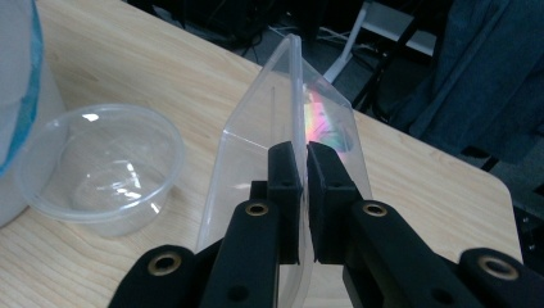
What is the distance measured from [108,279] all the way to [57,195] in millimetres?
99

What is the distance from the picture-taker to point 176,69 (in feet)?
1.39

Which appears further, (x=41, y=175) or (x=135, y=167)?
(x=135, y=167)

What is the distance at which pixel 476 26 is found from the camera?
494 mm

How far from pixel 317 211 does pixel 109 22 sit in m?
0.55

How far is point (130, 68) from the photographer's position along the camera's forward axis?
0.40 meters

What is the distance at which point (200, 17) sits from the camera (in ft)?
4.91

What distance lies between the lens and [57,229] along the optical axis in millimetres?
241

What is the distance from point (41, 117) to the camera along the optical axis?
230 mm

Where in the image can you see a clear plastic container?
[302,121]

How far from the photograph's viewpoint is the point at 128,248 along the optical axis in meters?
0.24

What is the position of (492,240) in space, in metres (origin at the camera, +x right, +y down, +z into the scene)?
(0.263, 0.104, 0.330)

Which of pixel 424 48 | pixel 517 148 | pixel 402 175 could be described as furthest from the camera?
pixel 424 48

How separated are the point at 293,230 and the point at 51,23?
550 mm

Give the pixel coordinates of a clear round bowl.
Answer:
(96, 167)

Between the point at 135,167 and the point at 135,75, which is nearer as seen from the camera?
the point at 135,167

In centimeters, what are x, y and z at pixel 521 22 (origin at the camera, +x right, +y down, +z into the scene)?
(42.1, -22.1, 46.8)

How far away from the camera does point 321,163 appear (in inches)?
3.57

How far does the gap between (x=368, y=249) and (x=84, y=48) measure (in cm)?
49.7
